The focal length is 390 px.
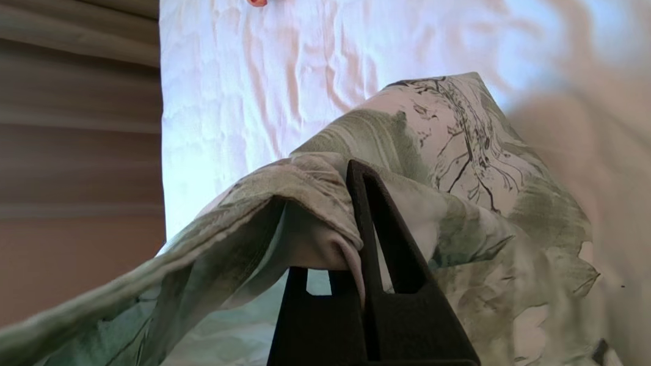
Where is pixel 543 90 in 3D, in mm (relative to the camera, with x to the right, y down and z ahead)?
(153, -65, 280)

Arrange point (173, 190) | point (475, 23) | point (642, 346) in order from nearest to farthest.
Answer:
1. point (642, 346)
2. point (475, 23)
3. point (173, 190)

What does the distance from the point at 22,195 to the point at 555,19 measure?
4.663ft

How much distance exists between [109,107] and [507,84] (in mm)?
1399

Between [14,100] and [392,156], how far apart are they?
140.6 cm

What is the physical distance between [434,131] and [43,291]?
1.428 m

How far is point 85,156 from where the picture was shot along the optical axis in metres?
1.295

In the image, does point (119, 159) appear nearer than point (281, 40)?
No

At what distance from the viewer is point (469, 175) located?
0.204 m

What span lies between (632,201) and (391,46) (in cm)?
23.9

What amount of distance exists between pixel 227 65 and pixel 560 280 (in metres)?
0.543

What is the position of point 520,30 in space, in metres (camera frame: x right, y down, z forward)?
(0.143, -0.112, 0.293)

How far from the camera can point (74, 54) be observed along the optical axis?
1277 millimetres

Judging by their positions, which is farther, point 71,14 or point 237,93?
point 71,14

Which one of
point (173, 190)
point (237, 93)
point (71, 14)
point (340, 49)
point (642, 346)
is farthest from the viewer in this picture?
point (71, 14)

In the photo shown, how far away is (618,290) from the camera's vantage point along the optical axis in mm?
246

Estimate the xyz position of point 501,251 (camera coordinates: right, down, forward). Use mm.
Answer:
(90, 36, 205)

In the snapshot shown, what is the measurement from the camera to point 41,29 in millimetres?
1142

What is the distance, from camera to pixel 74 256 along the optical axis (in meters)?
1.266

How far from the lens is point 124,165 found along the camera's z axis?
1.388 meters

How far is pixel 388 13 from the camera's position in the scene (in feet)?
1.277

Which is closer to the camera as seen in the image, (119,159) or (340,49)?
(340,49)

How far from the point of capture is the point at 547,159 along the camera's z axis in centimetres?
27.9
